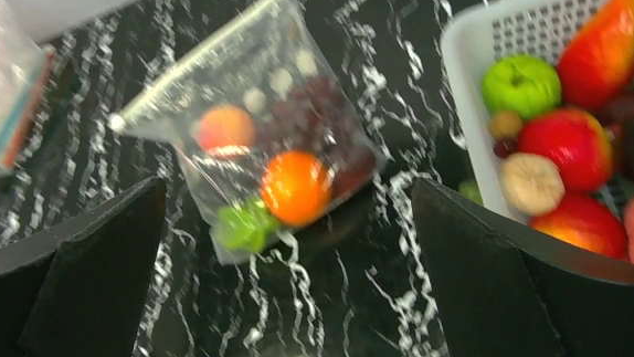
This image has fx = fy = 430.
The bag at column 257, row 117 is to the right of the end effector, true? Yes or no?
no
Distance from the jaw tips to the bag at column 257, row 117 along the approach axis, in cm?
Roughly 25.0 cm.
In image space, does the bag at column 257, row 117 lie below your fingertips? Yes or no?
No.
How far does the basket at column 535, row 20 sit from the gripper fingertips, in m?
0.354 m, roughly.
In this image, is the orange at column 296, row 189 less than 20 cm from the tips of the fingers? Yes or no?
no
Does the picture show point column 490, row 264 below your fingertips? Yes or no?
Yes.
